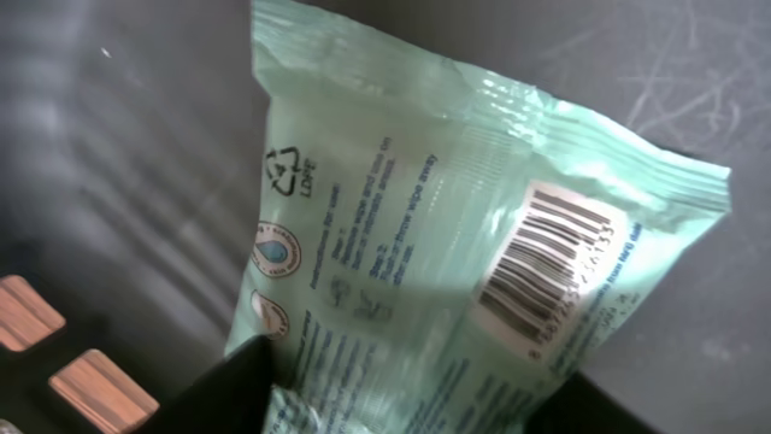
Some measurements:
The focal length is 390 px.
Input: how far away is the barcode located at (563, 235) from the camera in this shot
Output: 0.071 m.
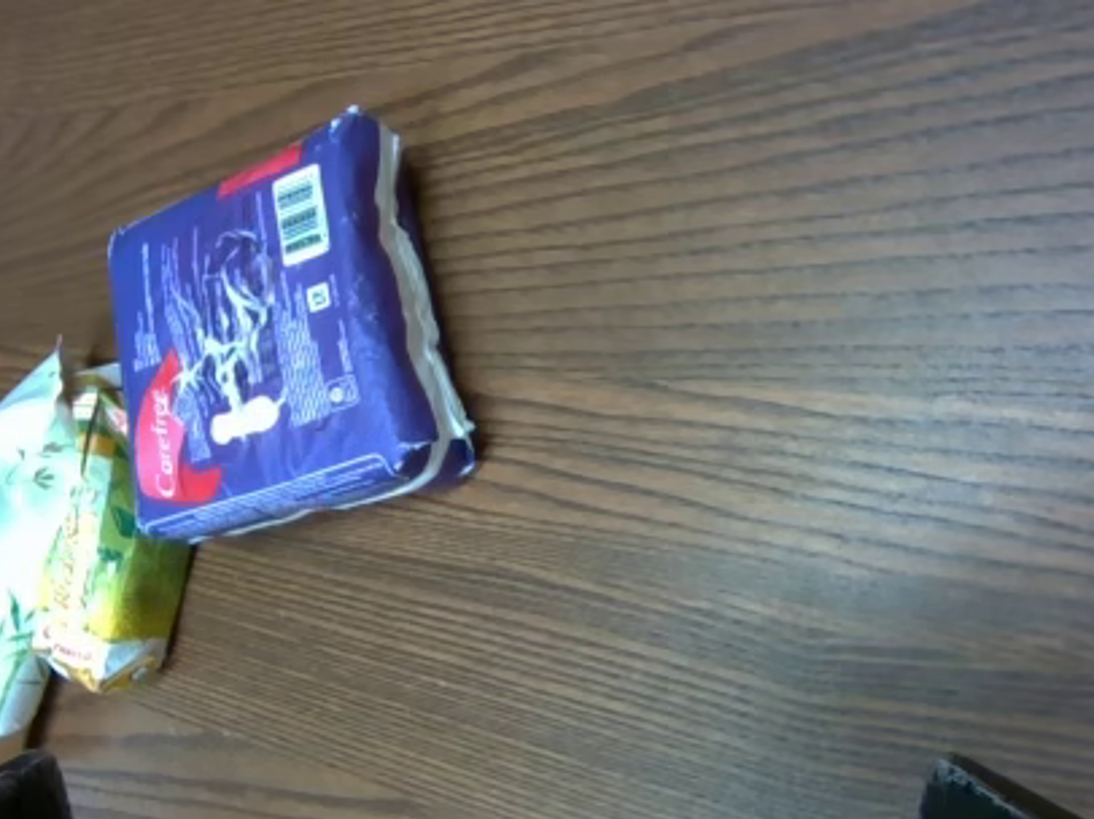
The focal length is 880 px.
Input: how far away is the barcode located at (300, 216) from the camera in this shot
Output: 0.296 m.
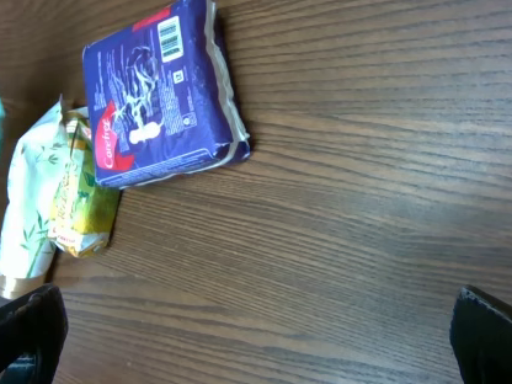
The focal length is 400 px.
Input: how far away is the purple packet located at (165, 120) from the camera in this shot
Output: 0.294 m.
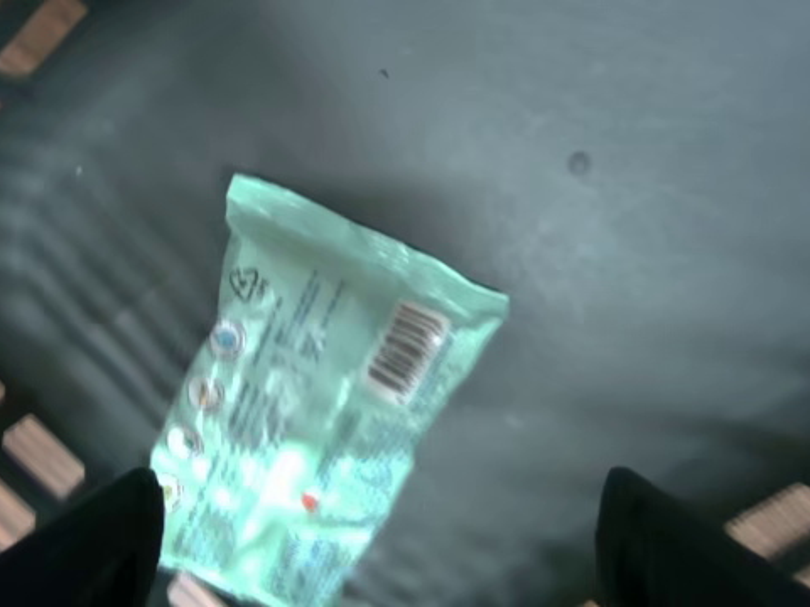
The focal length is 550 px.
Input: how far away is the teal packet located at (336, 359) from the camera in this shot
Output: 0.160 m.
